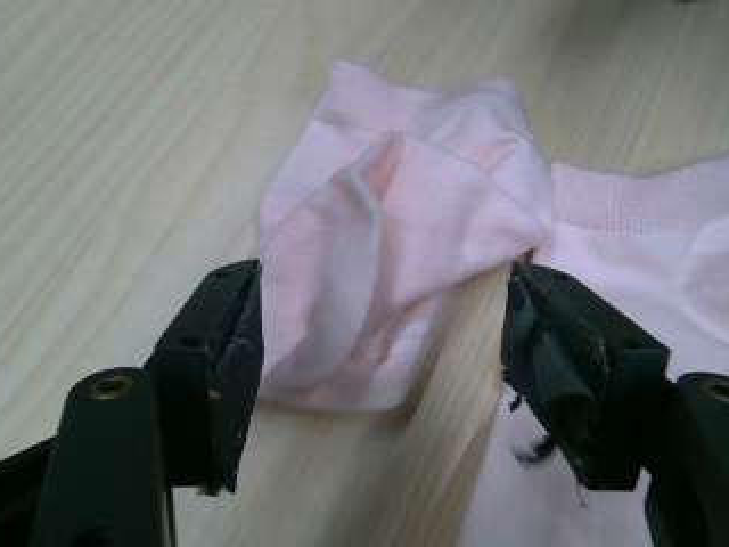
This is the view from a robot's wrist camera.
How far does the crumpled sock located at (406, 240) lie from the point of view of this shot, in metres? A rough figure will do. 0.10 metres
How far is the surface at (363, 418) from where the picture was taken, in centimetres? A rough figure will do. 13 centimetres
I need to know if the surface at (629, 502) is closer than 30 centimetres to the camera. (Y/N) Y
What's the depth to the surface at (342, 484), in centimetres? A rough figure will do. 12 centimetres
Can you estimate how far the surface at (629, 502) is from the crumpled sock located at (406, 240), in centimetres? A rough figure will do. 9 centimetres
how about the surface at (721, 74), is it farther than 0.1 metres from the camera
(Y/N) Y
